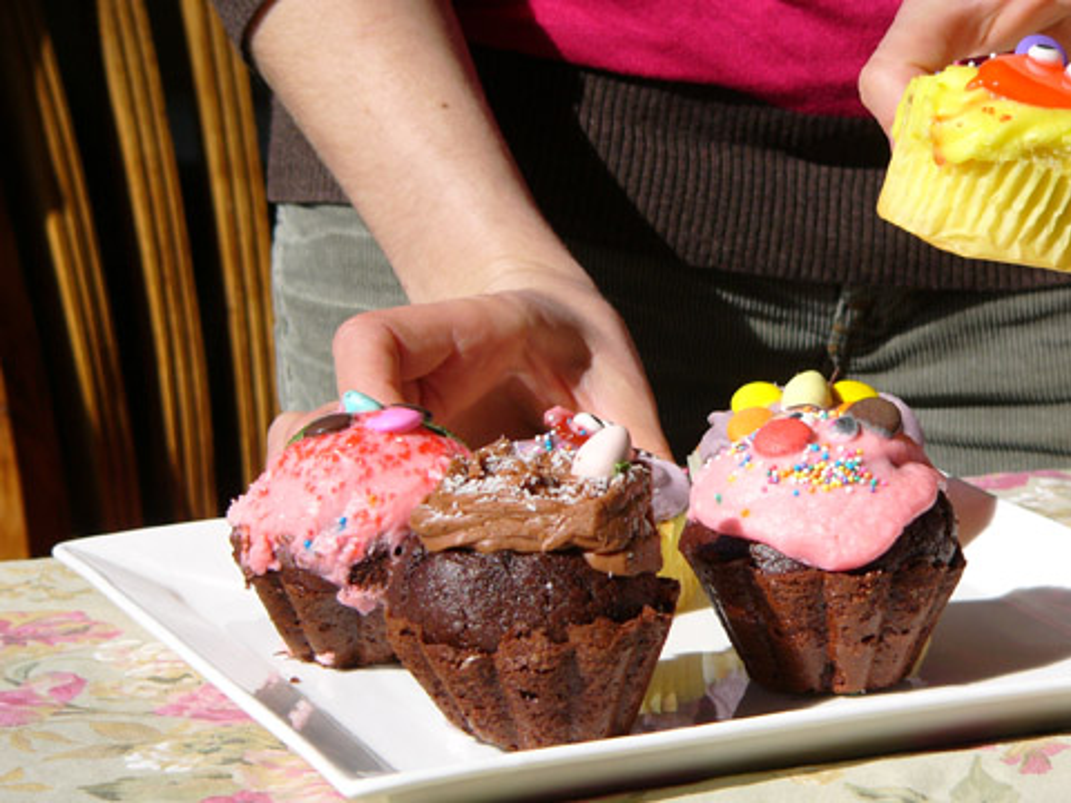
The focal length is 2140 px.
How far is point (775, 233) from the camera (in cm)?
73.2
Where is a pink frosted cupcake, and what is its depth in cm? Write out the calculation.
Pixel: (822, 536)
Opposite edges: (788, 384), (857, 690)
Size in pixels = sqrt((857 - 788)^2 + (690 - 384)^2) = 314 px
Real size ≈ 8.0 cm
Depth = focal length * real size / size in pixels = 2140 * 8.0 / 314 = 54.5 cm
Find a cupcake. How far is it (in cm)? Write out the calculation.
Pixel: (534, 589)
Opposite edges: (503, 746), (579, 420)
Size in pixels = sqrt((579 - 503)^2 + (746 - 420)^2) = 335 px
Real size ≈ 7.9 cm
Depth = focal length * real size / size in pixels = 2140 * 7.9 / 335 = 50.5 cm
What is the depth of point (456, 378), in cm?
64.6
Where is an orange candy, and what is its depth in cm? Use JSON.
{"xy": [1034, 83], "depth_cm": 54.0}
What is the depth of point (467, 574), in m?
0.507
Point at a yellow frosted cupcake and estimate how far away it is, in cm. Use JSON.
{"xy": [1014, 157], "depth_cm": 54.4}
